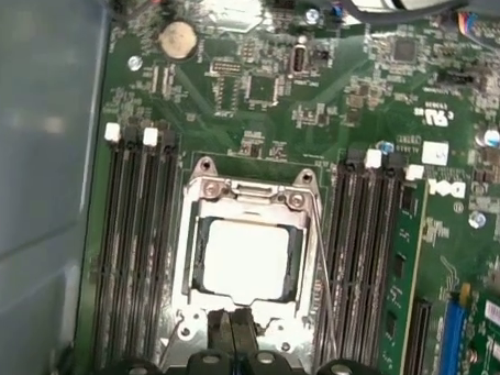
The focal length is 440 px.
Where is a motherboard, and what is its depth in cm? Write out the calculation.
Position in the image: (309, 168)
Opposite edges: (314, 368), (347, 20)
Apparent size = sqrt((347 - 314)**2 + (368 - 20)**2) = 350 px
True size ~ 19.1 cm
Depth = focal length * true size / apparent size = 440 * 19.1 / 350 = 24.0 cm
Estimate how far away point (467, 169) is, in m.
0.232
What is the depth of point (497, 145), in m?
0.230
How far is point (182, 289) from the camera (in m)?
0.242
